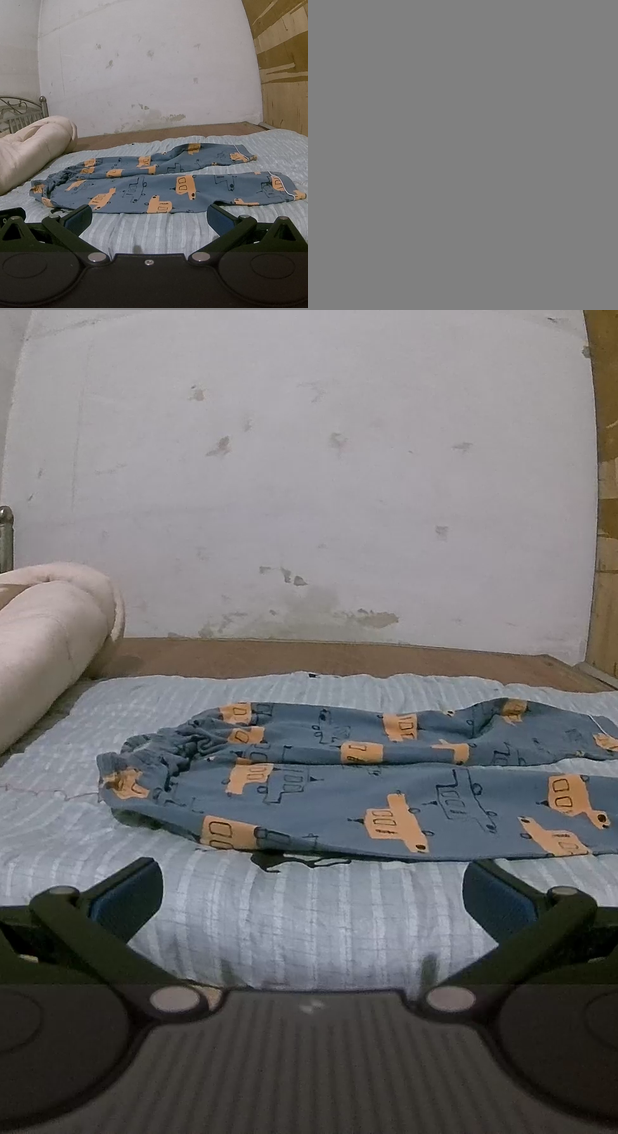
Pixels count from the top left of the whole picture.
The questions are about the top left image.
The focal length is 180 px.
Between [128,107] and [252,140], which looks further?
[128,107]

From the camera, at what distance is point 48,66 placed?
1594mm

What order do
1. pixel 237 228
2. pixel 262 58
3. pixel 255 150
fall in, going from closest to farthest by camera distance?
pixel 237 228, pixel 255 150, pixel 262 58

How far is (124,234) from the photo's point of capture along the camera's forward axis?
8.41 inches

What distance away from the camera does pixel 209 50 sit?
51.19 inches

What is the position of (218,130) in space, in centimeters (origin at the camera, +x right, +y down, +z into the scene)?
(45.4, -16.9, 118.5)

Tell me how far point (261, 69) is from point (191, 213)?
1517mm

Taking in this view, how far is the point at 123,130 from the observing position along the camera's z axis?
1.678 metres

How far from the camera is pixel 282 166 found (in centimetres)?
37.0

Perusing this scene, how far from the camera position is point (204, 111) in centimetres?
147.8

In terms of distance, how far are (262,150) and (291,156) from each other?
0.355ft

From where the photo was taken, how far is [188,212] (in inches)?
9.74

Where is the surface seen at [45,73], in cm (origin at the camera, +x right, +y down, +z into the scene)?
(-125.6, -95.6, 162.4)

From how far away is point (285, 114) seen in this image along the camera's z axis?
922 mm

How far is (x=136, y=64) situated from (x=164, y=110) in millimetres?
502

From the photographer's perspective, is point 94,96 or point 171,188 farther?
point 94,96

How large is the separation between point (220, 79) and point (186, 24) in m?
0.595
